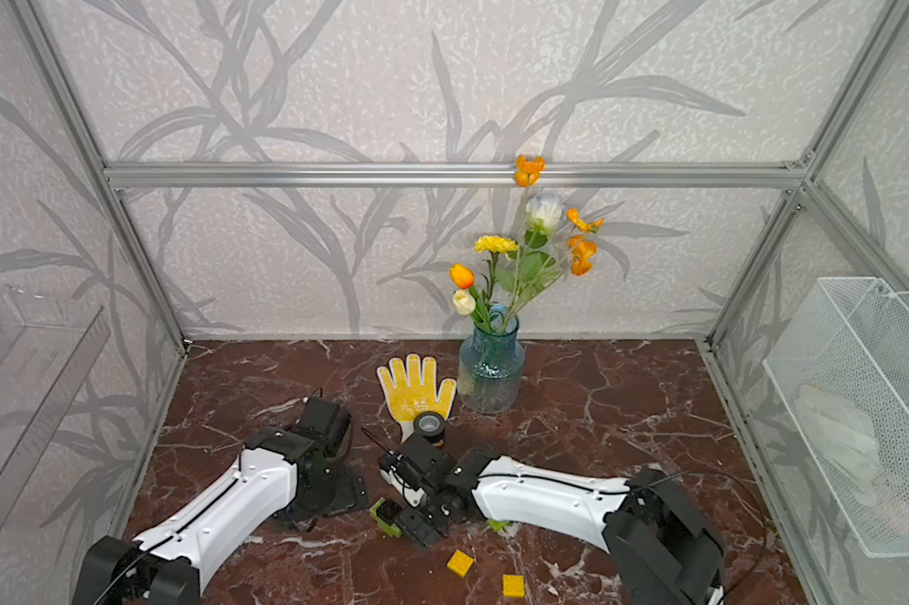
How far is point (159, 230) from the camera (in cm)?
106.1
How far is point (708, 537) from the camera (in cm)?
54.6
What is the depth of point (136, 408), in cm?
111.2
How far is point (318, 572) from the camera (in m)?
0.904
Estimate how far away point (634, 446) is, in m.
1.061
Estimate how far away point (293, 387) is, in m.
1.153
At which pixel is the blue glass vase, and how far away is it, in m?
(490, 363), 1.040 m
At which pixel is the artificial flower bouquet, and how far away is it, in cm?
(515, 276), 96.8 cm
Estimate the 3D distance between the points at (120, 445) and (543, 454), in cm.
78.9
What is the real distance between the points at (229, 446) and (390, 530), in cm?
35.9
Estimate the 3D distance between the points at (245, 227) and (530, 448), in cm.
67.9
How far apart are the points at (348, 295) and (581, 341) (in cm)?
51.8
